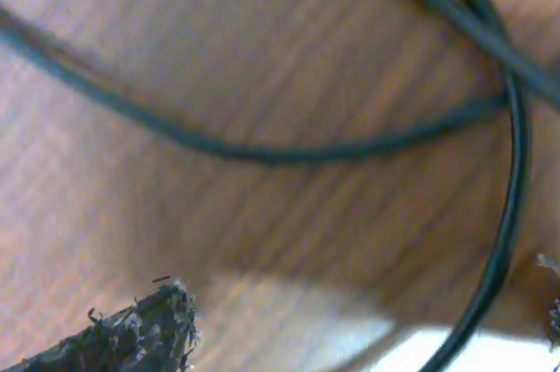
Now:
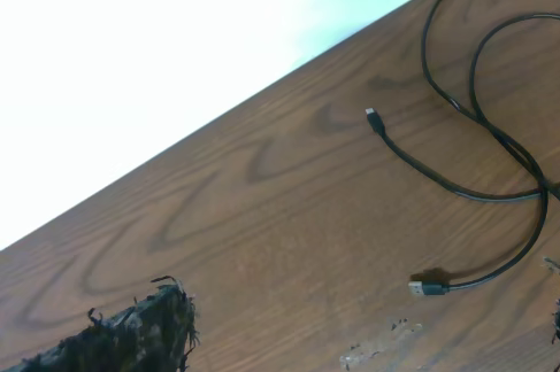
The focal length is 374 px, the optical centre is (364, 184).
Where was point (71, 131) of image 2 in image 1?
out of view
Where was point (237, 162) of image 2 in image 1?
out of view
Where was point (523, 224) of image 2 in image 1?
[454, 214]
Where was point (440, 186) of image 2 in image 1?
[174, 127]
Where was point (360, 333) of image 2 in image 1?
out of view
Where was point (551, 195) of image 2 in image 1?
[536, 98]
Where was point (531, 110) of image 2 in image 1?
out of view
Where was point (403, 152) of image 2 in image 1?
[25, 24]
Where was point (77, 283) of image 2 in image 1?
out of view
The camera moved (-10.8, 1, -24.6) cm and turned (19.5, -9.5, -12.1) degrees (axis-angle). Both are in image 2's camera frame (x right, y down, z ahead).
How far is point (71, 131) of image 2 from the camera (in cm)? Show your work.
In image 1: out of view, so can't triangulate
Estimated depth: about 36.8 cm
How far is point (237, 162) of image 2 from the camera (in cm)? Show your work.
In image 1: out of view, so can't triangulate
Estimated depth: about 42.5 cm
